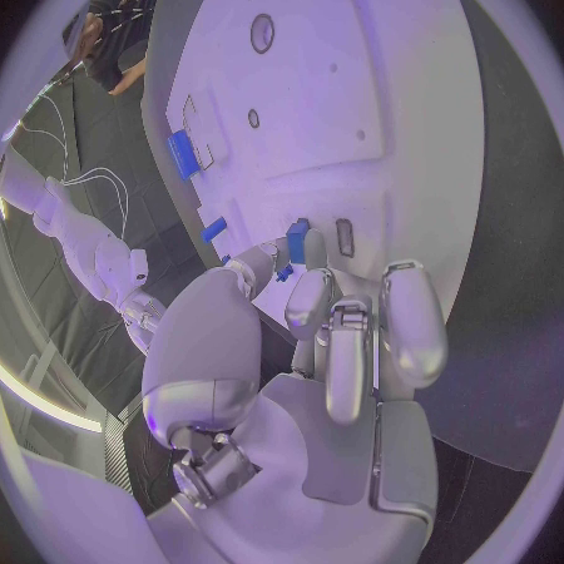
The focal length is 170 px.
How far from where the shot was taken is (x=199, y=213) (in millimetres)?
310

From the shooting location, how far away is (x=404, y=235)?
0.083 metres

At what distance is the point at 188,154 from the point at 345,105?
0.768ft

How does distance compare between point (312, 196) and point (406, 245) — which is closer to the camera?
point (406, 245)

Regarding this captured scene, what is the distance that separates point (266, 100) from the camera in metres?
0.091

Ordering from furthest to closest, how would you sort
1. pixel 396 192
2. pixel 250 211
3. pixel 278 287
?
1. pixel 278 287
2. pixel 250 211
3. pixel 396 192

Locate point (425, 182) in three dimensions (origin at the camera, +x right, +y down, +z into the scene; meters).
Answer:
(0.072, -0.040, 0.060)

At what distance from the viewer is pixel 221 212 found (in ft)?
0.769

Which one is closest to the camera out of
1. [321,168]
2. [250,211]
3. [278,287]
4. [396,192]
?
[396,192]

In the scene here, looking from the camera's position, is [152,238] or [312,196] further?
[152,238]

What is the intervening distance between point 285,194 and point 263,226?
57 millimetres

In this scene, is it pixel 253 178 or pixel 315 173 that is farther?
pixel 253 178

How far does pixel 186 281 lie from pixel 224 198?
1.085m

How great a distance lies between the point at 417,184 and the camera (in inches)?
2.52

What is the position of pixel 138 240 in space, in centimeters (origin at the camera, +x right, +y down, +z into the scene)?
(-85.7, -19.8, 78.9)

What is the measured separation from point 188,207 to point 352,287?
46.8 cm

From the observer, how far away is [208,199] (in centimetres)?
26.1

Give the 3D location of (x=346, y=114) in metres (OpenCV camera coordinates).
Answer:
(0.032, -0.068, 0.066)

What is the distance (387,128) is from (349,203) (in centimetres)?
4.2

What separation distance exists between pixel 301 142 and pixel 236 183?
0.362 feet

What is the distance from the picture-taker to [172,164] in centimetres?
35.2

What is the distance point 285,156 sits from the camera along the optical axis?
10.8 cm

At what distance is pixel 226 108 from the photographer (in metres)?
0.121
